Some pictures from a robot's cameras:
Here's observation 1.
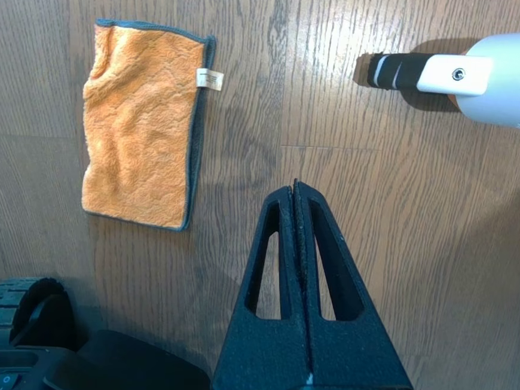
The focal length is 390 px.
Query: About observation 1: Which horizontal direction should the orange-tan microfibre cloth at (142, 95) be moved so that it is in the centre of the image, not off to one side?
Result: Right
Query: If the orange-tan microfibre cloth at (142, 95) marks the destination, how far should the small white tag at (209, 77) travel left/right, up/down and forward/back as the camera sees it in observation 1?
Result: 3.0 in to the left, 0.7 in down, 0.3 in forward
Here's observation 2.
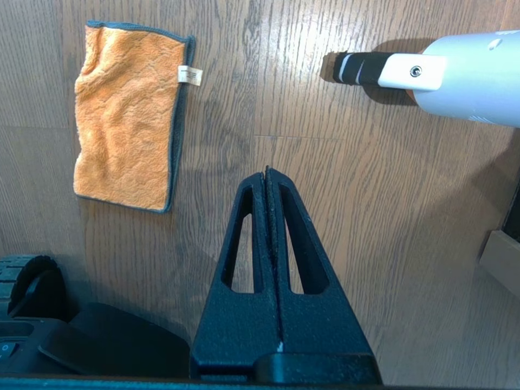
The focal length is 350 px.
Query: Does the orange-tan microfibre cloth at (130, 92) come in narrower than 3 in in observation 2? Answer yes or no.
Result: No
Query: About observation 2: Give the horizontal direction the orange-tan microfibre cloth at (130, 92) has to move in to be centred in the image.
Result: Right
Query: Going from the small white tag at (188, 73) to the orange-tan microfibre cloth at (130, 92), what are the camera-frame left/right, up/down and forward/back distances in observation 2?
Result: 2.9 in to the left, 0.8 in down, 0.4 in forward
